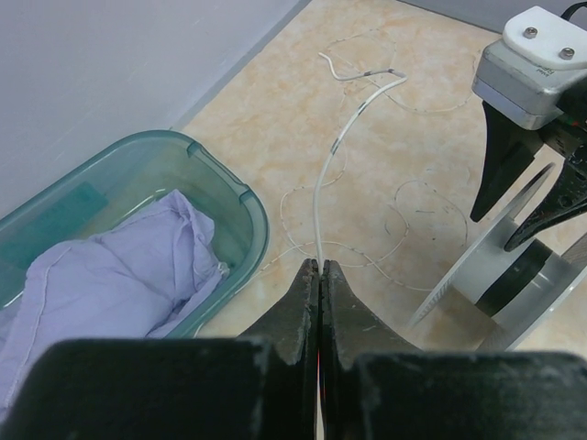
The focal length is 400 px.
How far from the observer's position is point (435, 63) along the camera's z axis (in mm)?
618

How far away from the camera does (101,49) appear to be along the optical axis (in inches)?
19.34

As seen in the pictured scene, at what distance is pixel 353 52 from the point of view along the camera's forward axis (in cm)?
64.9

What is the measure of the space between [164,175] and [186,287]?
0.164 meters

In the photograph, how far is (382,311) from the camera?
44.4 centimetres

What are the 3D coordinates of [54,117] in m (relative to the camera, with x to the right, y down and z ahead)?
(-0.282, -0.121, 0.486)

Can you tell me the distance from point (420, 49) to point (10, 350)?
2.188 ft

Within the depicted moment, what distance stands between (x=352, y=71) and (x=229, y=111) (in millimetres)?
205

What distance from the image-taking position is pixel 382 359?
0.034 metres

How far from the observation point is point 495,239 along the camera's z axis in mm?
307

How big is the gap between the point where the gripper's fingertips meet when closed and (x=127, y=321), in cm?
31.3

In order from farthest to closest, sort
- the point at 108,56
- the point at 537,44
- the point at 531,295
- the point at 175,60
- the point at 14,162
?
the point at 175,60
the point at 108,56
the point at 14,162
the point at 531,295
the point at 537,44

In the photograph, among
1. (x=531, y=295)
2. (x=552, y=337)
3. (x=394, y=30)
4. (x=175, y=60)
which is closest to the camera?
(x=531, y=295)

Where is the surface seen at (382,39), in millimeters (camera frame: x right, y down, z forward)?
(151, -304, 656)

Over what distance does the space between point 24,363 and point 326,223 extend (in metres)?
0.339

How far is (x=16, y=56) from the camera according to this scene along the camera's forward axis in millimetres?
423

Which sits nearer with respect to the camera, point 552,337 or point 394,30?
point 552,337

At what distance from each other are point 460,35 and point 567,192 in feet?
1.697

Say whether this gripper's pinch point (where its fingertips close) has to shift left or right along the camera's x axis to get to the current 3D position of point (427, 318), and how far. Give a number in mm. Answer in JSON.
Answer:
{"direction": "right", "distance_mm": 139}

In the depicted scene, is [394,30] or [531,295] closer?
[531,295]

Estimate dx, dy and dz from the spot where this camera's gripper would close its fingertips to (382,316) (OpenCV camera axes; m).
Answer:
(0.090, 0.090, 0.292)

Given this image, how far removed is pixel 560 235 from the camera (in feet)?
1.505

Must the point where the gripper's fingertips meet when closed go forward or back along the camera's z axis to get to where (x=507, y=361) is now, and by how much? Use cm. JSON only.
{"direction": "back", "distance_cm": 11.6}

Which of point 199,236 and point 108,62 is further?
point 108,62

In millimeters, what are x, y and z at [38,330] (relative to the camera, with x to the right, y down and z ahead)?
(-238, 103, 385)

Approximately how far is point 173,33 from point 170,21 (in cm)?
1.8

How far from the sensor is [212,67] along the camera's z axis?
0.652 meters
